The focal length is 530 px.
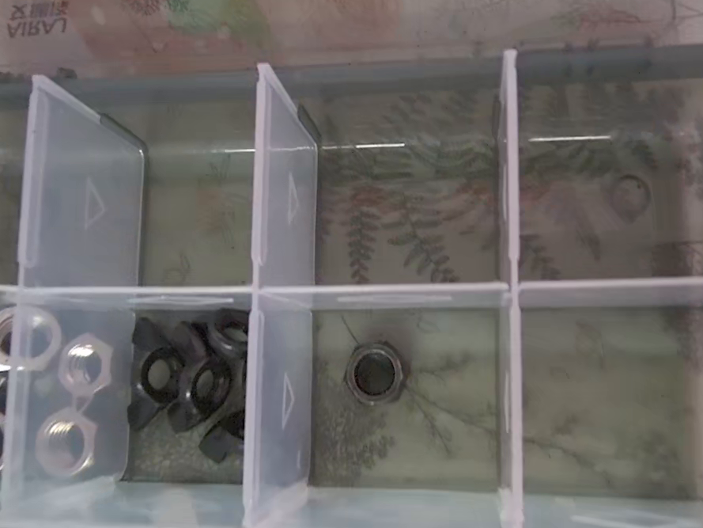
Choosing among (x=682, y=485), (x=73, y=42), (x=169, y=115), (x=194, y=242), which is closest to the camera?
(x=682, y=485)

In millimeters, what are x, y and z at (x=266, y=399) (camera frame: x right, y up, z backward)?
(-24, -38, -158)

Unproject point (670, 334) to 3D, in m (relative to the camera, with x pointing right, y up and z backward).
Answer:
(0.115, -0.024, -0.178)

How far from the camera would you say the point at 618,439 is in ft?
0.58

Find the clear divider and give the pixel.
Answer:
(402, 508)

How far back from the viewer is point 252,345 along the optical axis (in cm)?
15.2

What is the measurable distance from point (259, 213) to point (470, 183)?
0.09 meters

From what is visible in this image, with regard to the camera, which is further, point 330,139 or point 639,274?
point 330,139

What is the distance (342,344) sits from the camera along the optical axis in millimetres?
205

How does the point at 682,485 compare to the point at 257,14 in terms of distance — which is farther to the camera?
the point at 257,14

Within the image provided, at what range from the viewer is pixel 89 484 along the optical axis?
194 millimetres

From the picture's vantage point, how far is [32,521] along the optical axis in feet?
0.53

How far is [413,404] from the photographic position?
196 millimetres

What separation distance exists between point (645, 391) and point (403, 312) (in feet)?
0.30

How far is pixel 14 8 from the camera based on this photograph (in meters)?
0.27

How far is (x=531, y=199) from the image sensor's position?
199 mm

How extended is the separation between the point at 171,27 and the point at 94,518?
0.607 feet

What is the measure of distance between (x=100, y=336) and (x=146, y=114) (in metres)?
0.08
